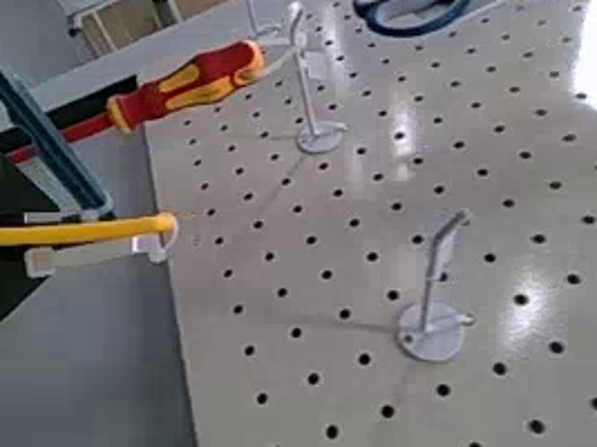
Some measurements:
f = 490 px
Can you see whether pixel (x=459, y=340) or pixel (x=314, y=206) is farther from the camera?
Pixel (x=314, y=206) sits farther back.
